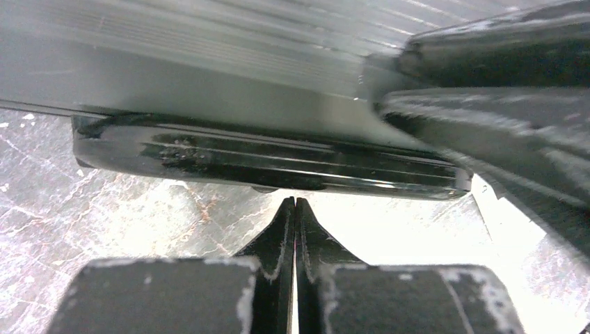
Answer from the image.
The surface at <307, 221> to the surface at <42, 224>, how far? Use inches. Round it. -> about 5 inches
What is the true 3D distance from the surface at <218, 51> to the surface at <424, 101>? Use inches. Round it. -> about 2 inches
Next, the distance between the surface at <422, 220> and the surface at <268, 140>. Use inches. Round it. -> about 7 inches
